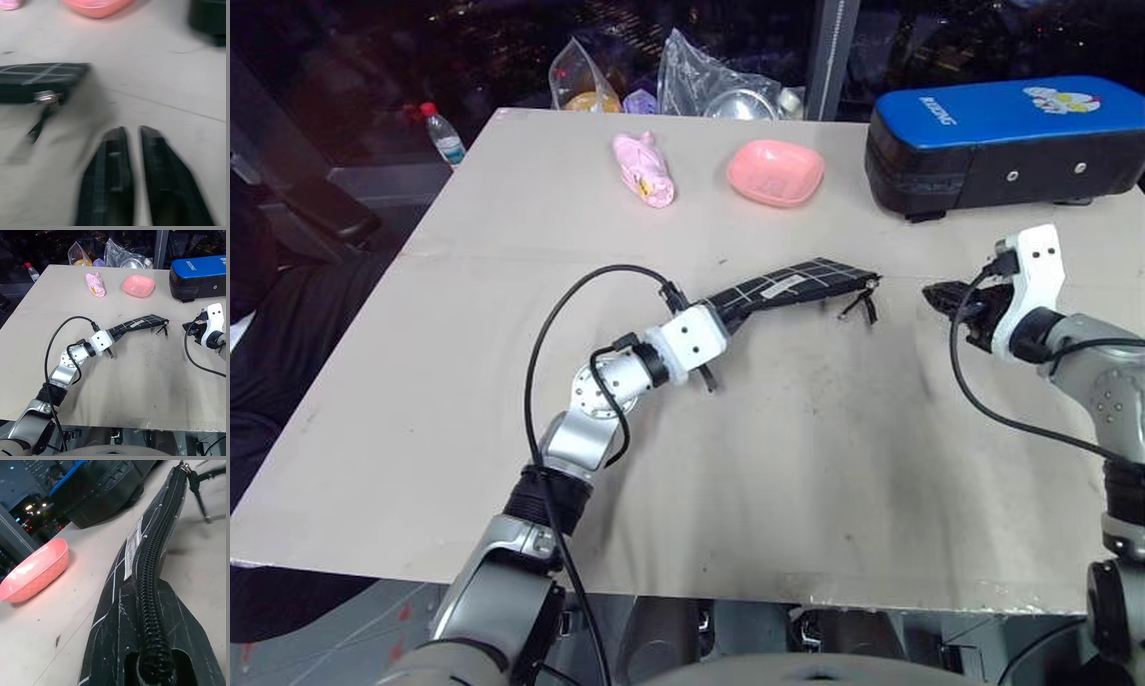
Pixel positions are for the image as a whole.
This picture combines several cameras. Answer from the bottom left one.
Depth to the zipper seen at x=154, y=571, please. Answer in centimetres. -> 7.6 centimetres.
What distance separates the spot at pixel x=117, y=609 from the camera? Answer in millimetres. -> 68 millimetres.
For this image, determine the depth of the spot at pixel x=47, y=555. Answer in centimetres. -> 40.8 centimetres.
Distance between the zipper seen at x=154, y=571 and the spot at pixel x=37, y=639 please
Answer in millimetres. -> 203 millimetres.
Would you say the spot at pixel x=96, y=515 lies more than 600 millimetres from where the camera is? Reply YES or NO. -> NO.
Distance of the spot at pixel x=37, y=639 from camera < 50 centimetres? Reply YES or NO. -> YES.
